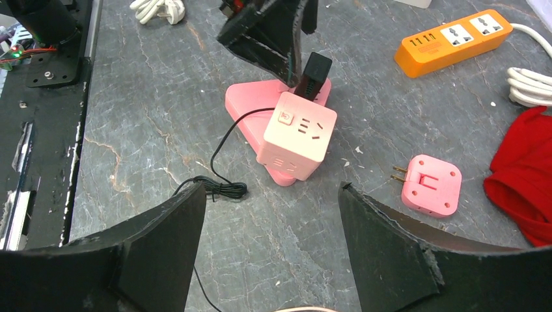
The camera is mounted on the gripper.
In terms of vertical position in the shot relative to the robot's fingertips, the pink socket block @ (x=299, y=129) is further up.
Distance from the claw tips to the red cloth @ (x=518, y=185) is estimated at 0.305 m.
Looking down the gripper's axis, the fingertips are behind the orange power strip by 0.293 m.
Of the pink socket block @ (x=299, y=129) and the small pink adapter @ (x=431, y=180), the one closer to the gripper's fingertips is the pink socket block.
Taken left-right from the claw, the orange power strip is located 0.268 m right.
